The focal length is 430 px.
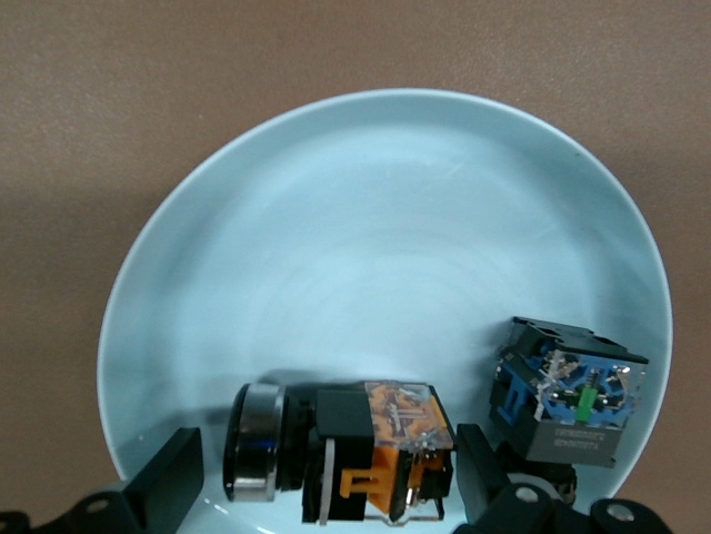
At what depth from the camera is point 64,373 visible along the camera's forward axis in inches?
5.69

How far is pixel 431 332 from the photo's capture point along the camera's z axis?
15.3 centimetres

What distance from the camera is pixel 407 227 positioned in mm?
143

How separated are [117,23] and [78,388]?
4.59 inches

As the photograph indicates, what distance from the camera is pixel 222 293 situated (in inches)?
5.54

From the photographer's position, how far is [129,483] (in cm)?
11.6

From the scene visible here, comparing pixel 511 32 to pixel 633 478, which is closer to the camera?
pixel 511 32

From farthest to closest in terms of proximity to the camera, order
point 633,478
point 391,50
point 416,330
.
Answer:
1. point 633,478
2. point 416,330
3. point 391,50

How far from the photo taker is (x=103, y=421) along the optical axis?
12.8cm

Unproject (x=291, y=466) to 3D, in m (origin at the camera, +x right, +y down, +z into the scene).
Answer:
(-0.019, 0.056, 0.124)

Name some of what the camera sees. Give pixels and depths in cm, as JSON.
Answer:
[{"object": "pale blue round plate", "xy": [367, 246], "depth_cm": 14.3}, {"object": "blue-and-green component", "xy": [568, 392], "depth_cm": 13.3}]

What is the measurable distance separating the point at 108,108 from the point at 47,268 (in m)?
0.05

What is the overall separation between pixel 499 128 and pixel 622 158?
0.181ft

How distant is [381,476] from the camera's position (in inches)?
4.86

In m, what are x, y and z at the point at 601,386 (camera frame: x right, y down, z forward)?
(0.076, 0.036, 0.134)

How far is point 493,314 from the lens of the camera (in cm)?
15.3

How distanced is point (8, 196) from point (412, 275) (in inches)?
5.03
